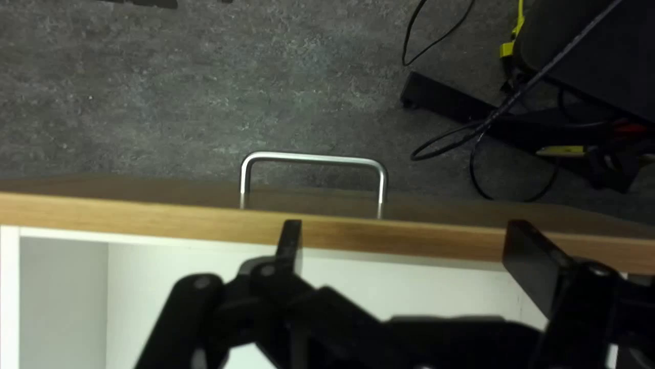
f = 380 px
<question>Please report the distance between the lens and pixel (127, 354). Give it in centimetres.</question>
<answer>33.5 cm</answer>
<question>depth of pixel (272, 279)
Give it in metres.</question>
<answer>0.111 m</answer>
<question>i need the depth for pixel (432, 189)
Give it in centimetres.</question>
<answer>105.2 cm</answer>
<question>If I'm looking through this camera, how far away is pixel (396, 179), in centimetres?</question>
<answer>105.3 cm</answer>
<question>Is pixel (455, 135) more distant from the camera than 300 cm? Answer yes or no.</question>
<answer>No</answer>
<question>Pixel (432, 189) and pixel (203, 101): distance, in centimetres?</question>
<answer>67.9 cm</answer>
